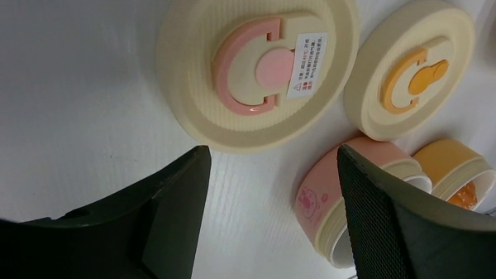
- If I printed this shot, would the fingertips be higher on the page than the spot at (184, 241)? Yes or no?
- Yes.
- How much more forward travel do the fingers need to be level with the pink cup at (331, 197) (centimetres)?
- The pink cup at (331, 197) lies ahead of the gripper tips, along the gripper axis, by 2.7 cm.
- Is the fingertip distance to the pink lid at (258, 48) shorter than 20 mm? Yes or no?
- no
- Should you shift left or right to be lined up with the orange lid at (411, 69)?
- Compared with the jaws, the orange lid at (411, 69) is off to the right.
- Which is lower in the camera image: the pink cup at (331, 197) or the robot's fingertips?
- In the camera image, the pink cup at (331, 197) appears lower than the robot's fingertips.
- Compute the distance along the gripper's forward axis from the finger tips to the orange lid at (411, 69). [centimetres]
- Moving straight along its axis, the tool tip reaches the level of the orange lid at (411, 69) after 9.5 cm.
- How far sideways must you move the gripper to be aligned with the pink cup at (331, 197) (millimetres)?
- In the left-right direction, the pink cup at (331, 197) is displaced from the claw by 46 mm right.
